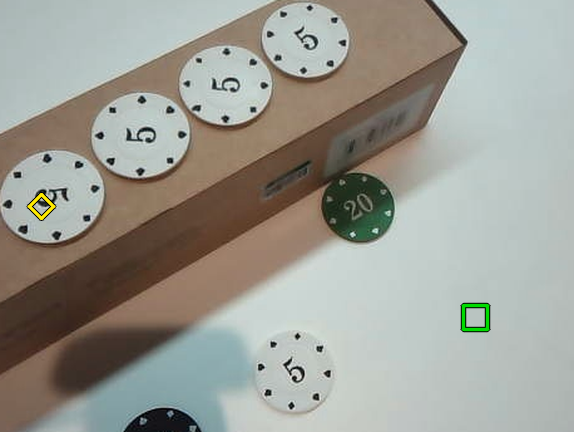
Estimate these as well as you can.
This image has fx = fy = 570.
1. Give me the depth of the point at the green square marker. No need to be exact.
roughly 284 mm
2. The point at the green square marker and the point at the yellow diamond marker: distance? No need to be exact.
roughly 206 mm
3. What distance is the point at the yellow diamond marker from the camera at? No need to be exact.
roughly 220 mm
